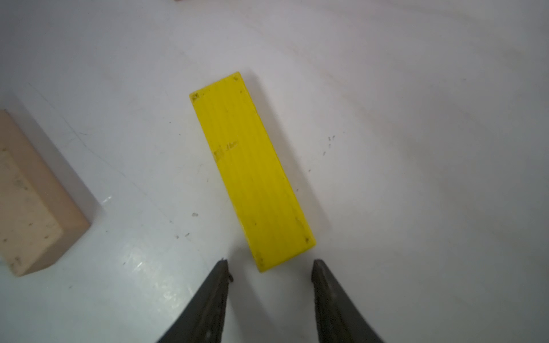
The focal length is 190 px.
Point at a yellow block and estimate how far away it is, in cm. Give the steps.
Location: (279, 235)
Edges: (210, 84), (288, 259)
Size in pixels = sqrt((288 - 210)^2 + (259 - 84)^2) = 192 px
Actual size: about 8.4 cm
Distance = focal length * actual size / size in pixels = 190 * 8.4 / 192 = 8.3 cm
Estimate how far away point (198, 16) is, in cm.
11.6
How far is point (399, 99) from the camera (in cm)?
10.8
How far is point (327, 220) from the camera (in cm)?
10.0
